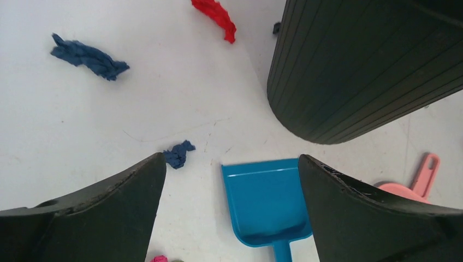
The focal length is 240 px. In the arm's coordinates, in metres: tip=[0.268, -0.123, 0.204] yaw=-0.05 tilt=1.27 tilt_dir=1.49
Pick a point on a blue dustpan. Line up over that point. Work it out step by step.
Blue dustpan: pixel (267, 202)
Spot straight below the gripper: (221, 197)
Offset right in the image ≈ 0.065 m
Offset up in the image ≈ -0.006 m
Image right, in the arm's axes = (cos(yaw), sin(yaw)) = (cos(-0.05), sin(-0.05)) = (0.999, -0.050)
Image up, in the arm's axes = (-sin(yaw), cos(yaw)) = (0.050, 0.999)
Move = offset right × image right + offset up × image up = 0.065 × (0.999, -0.050) + (-0.006) × (0.050, 0.999) = (0.065, -0.009) m
New position = tip + move = (0.268, -0.123) + (0.065, -0.009) = (0.333, -0.132) m
Distance to move = √(0.065² + (-0.009)²) = 0.066 m
Already lined up (within 0.02 m)? 0.066 ≥ 0.02, so no
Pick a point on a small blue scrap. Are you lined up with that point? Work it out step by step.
Small blue scrap: pixel (178, 154)
Spot straight below the gripper: (221, 197)
Offset right in the image ≈ -0.062 m
Offset up in the image ≈ 0.059 m
Image right, in the arm's axes = (cos(yaw), sin(yaw)) = (cos(-0.05), sin(-0.05)) = (0.999, -0.050)
Image up, in the arm's axes = (-sin(yaw), cos(yaw)) = (0.050, 0.999)
Move = offset right × image right + offset up × image up = -0.062 × (0.999, -0.050) + 0.059 × (0.050, 0.999) = (-0.059, 0.062) m
New position = tip + move = (0.268, -0.123) + (-0.059, 0.062) = (0.209, -0.061) m
Distance to move = √((-0.059)² + 0.062²) = 0.086 m
Lined up (within 0.02 m)? 0.086 ≥ 0.02, so no
